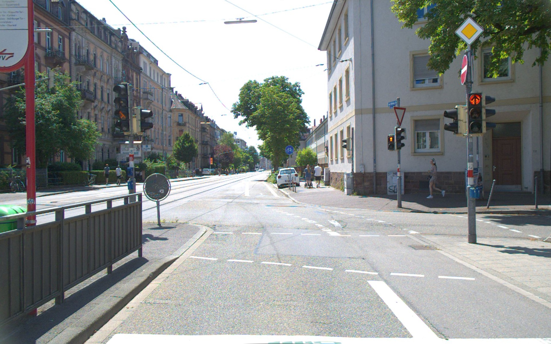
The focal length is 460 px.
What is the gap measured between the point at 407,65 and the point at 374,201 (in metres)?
6.81

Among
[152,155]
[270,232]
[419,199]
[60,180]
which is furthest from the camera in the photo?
[152,155]

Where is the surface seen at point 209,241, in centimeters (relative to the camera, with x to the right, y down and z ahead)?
(-149, 146, 984)

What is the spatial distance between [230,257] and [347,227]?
5.05 meters

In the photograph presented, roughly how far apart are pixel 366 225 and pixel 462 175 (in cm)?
1063

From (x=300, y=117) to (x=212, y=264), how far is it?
5605 centimetres

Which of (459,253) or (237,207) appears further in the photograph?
(237,207)

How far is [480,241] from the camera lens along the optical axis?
9994mm

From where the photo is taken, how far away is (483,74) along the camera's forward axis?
2130 centimetres

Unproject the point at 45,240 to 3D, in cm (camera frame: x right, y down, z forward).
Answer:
(-225, 65, 445)

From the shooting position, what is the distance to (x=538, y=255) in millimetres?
8142

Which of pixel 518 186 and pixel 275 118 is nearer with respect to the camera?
pixel 518 186

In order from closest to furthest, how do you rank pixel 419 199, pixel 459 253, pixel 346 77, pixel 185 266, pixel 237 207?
pixel 185 266 < pixel 459 253 < pixel 237 207 < pixel 419 199 < pixel 346 77

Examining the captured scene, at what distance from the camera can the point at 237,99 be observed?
200 ft

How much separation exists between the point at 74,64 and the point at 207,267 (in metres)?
50.0

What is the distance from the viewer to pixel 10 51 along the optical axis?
4.36m

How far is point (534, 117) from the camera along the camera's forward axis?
20.2m

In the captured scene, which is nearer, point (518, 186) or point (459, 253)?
point (459, 253)

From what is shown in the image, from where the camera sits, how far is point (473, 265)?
761 cm

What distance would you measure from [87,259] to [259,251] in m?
3.81

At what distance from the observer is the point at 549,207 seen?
1546cm

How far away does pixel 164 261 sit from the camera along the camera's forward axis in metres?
7.34

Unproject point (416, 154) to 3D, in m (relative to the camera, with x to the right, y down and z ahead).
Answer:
(6.57, -0.68, 22.35)
